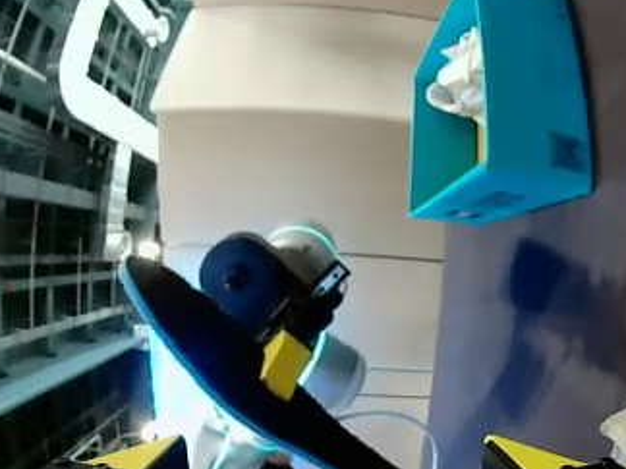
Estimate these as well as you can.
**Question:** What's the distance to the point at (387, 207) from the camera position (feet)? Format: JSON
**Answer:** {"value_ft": 6.3}

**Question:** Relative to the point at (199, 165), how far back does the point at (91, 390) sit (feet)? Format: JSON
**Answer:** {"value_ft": 10.7}

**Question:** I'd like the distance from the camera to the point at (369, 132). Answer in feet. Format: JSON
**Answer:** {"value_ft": 5.6}

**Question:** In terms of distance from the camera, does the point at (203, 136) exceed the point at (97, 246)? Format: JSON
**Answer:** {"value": false}

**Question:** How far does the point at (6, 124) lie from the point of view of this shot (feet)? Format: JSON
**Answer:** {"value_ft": 11.7}

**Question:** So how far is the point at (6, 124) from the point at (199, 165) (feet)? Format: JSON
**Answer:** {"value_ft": 11.8}

